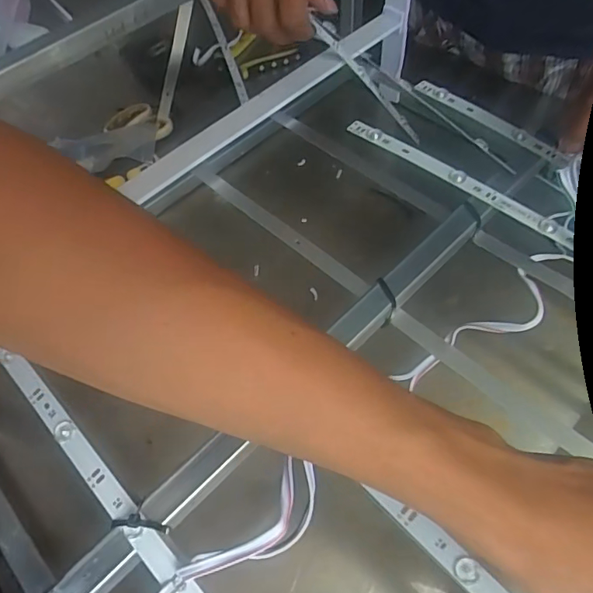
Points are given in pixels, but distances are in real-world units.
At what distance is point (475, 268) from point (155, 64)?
49.5 cm

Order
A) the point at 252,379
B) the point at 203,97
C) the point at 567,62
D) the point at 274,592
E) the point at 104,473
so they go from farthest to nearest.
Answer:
1. the point at 203,97
2. the point at 567,62
3. the point at 274,592
4. the point at 104,473
5. the point at 252,379

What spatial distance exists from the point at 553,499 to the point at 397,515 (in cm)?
9.9

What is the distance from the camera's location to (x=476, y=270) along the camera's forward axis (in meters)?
0.442

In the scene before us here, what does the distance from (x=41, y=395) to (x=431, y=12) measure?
0.607 meters

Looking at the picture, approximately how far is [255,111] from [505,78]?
33.8cm

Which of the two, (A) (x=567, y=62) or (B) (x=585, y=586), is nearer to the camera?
(B) (x=585, y=586)

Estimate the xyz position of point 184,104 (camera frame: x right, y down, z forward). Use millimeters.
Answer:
(-147, -252, 646)

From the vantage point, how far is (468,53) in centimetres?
61.4

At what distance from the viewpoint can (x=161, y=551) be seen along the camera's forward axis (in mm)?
265

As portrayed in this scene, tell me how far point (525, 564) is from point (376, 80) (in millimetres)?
474

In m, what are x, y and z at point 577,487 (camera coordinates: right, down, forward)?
(0.111, 0.076, 0.195)

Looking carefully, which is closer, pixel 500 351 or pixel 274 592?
pixel 274 592

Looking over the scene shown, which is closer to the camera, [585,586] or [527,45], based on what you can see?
[585,586]

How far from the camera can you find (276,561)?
35.2 cm

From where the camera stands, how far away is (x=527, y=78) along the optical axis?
1.902ft

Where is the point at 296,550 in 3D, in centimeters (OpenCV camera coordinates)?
(0.0, 18.4, 35.6)

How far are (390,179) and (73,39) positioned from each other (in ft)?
0.895

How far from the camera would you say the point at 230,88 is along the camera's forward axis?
2.168 ft

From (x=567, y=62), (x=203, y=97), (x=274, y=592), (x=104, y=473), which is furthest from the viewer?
(x=203, y=97)

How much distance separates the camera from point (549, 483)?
195mm

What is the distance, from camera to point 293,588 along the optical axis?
0.344m

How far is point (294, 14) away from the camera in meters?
0.381
